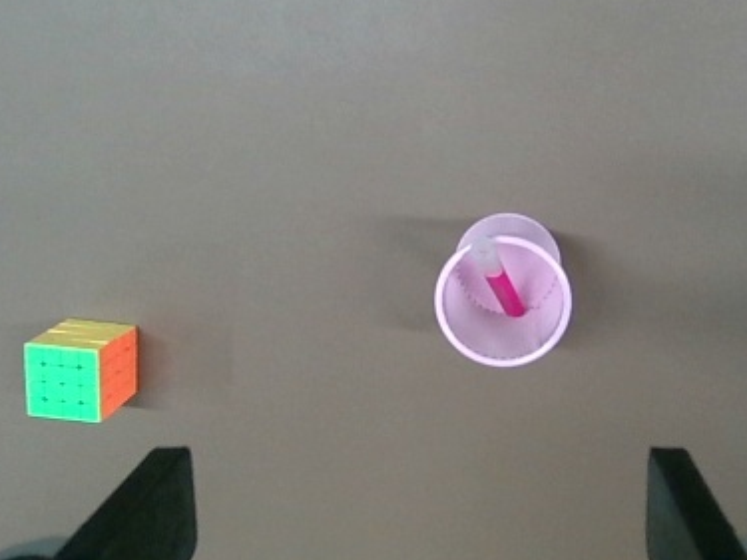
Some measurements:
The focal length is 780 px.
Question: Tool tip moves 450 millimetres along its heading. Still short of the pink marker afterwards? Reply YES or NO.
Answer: NO

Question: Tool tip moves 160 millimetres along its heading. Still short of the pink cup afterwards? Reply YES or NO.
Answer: YES

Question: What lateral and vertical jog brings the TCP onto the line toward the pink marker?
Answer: I'd say 20 millimetres right and 3 millimetres up.

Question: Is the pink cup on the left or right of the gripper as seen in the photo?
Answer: Right.

